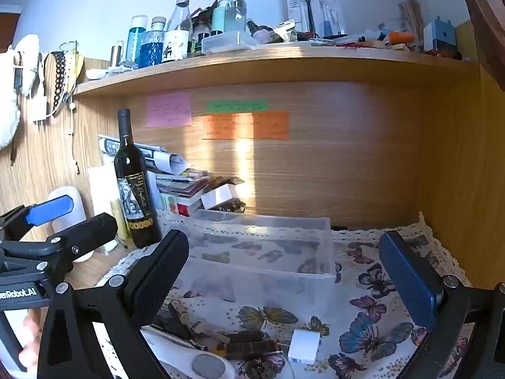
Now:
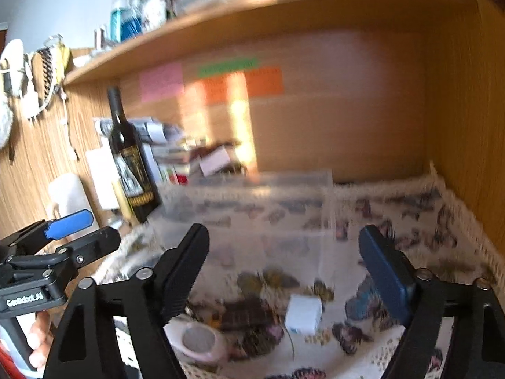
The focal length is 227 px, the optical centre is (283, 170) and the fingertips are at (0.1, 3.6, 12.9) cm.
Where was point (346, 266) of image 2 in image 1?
[340, 305]
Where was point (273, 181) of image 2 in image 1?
[271, 221]
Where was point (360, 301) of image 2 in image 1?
[353, 335]
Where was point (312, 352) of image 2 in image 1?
out of view
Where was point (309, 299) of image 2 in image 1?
[309, 333]
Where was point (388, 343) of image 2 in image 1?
[380, 370]
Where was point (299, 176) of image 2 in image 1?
[296, 218]
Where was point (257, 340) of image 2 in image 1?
[263, 368]
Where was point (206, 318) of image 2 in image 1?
[211, 347]
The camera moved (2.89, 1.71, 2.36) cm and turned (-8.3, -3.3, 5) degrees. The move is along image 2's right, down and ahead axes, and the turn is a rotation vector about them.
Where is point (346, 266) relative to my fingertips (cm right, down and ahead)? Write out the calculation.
In image 1: (340, 305)
Lens distortion: too large to triangulate
Depth ~ 26.4 cm
Right of the camera ~ 8.0 cm
Down from the camera ~ 12.3 cm
Offset = (right, down, depth) - fingertips = (8.0, 12.3, 26.4) - (0.1, 3.6, 12.9) = (7.9, 8.7, 13.5) cm
Between the fingers? no
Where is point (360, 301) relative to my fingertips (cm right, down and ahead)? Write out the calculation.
In image 1: (353, 335)
Lens distortion: too large to triangulate
Depth ~ 21.1 cm
Right of the camera ~ 8.5 cm
Down from the camera ~ 14.5 cm
Offset = (right, down, depth) - fingertips = (8.5, 14.5, 21.1) - (0.1, 3.6, 12.9) = (8.4, 10.9, 8.2) cm
Between the fingers? no
